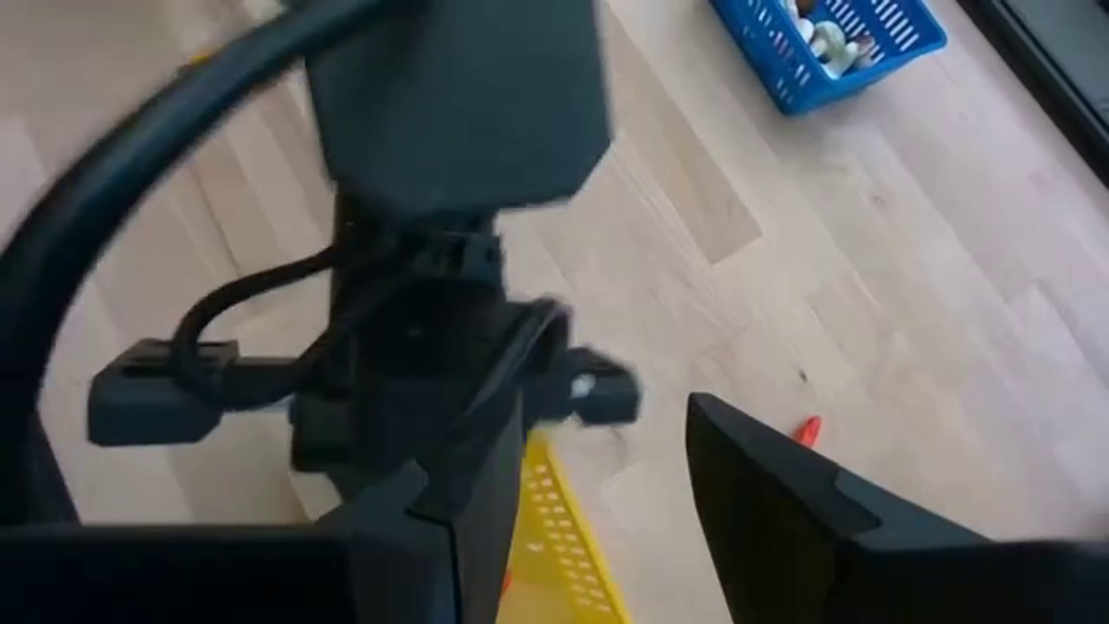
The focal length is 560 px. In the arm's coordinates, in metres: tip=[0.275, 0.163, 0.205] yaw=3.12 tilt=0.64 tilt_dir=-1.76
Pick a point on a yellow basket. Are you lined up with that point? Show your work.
Yellow basket: at (560, 588)
Spot straight below the gripper: (531, 448)
Offset right in the picture ≈ 0.017 m
Offset up in the picture ≈ -0.073 m
Picture right, in the arm's axes = (cos(yaw), sin(yaw)) = (cos(3.12), sin(3.12)) = (-1.000, 0.022)
Picture up, in the arm's axes = (-sin(yaw), cos(yaw)) = (-0.022, -1.000)
Move = offset right × picture right + offset up × picture up = 0.017 × (-1.000, 0.022) + (-0.073) × (-0.022, -1.000) = (-0.015, 0.073) m
New position = tip + move = (0.275, 0.163) + (-0.015, 0.073) = (0.260, 0.236) m
Length of the move = √((-0.015)² + 0.073²) = 0.075 m
Lined up (within 0.02 m)? 0.075 ≥ 0.02, so no
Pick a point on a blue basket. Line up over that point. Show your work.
Blue basket: at (907, 28)
Spot straight below the gripper: (531, 448)
Offset right in the picture ≈ 0.267 m
Offset up in the picture ≈ 0.296 m
Picture right, in the arm's axes = (cos(yaw), sin(yaw)) = (cos(3.12), sin(3.12)) = (-1.000, 0.022)
Picture up, in the arm's axes = (-sin(yaw), cos(yaw)) = (-0.022, -1.000)
Move = offset right × picture right + offset up × picture up = 0.267 × (-1.000, 0.022) + 0.296 × (-0.022, -1.000) = (-0.274, -0.290) m
New position = tip + move = (0.275, 0.163) + (-0.274, -0.290) = (0.001, -0.127) m
Length of the move = √((-0.274)² + (-0.290)²) = 0.399 m
Lined up already (within 0.02 m)? 0.399 ≥ 0.02, so no
